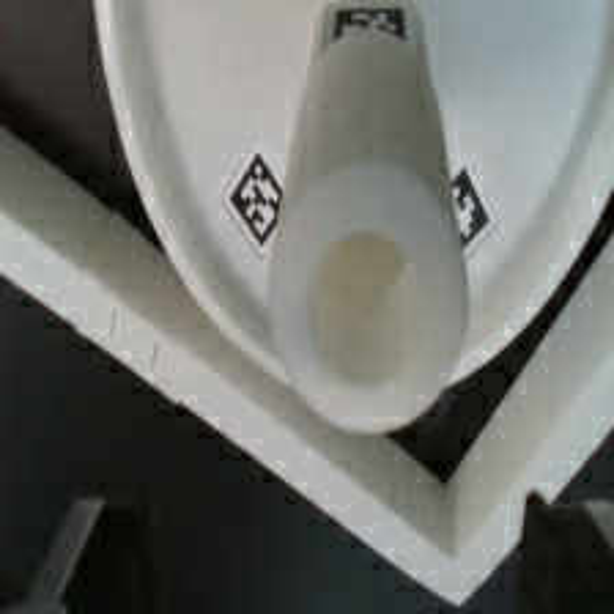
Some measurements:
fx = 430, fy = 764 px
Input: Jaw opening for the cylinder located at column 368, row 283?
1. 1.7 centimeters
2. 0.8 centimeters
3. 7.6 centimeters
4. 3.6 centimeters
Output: 4. 3.6 centimeters
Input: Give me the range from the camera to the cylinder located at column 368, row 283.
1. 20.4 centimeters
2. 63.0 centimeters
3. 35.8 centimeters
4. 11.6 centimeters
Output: 4. 11.6 centimeters
